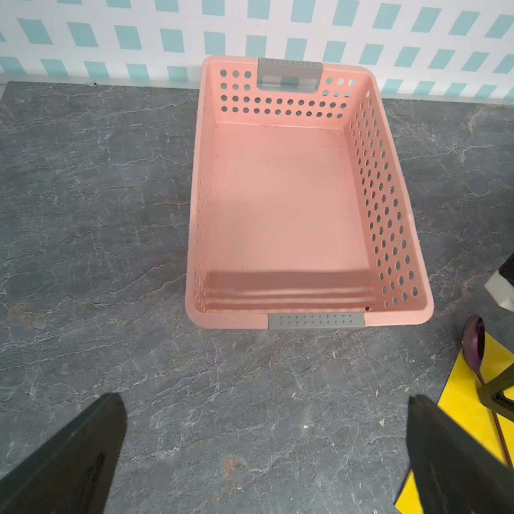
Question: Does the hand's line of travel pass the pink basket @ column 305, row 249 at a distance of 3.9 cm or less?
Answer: No.

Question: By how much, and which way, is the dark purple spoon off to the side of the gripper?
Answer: Right 22.7 cm.

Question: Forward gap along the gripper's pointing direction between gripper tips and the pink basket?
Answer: Roughly 24.6 cm.

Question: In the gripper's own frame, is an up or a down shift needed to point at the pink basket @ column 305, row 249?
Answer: Down.

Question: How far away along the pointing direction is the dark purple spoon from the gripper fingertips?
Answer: Roughly 16.9 cm.

